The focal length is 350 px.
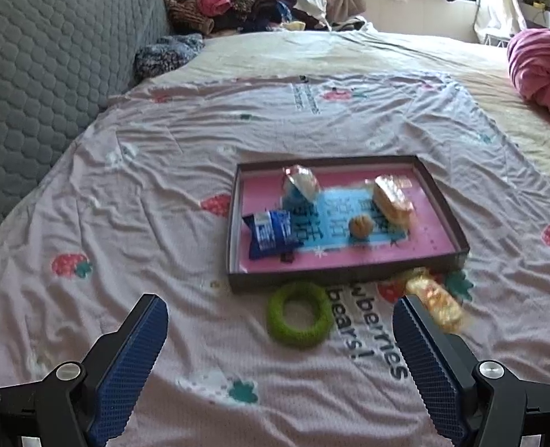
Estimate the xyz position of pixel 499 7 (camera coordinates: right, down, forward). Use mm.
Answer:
(1834, -1738, 2007)

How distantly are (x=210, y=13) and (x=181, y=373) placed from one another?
1.721m

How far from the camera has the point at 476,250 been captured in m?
0.430

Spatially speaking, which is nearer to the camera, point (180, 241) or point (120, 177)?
point (180, 241)

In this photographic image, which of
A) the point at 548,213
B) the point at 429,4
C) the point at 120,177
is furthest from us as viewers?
the point at 429,4

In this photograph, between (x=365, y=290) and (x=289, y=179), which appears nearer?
(x=365, y=290)

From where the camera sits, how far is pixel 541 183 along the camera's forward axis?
1.705 feet

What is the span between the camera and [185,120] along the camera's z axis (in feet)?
2.473

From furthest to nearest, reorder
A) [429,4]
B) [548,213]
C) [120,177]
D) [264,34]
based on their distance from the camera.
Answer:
[429,4] > [264,34] > [120,177] > [548,213]

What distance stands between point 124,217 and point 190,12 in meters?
1.475

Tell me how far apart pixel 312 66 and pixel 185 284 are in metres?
0.918

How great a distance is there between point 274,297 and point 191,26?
1.658 m

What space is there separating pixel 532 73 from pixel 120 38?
53.81 inches

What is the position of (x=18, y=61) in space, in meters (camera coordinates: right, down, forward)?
(-0.604, -0.367, 0.590)

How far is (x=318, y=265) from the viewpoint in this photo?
43.6cm

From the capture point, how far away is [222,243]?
0.481 m

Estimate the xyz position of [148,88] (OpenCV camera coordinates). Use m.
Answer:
(-0.366, -0.381, 0.903)

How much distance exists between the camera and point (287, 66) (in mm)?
1087

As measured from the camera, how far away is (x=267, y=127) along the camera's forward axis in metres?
0.702

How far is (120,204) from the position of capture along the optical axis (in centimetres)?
55.1

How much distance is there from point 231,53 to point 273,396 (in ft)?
4.265

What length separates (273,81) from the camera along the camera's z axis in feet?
3.004
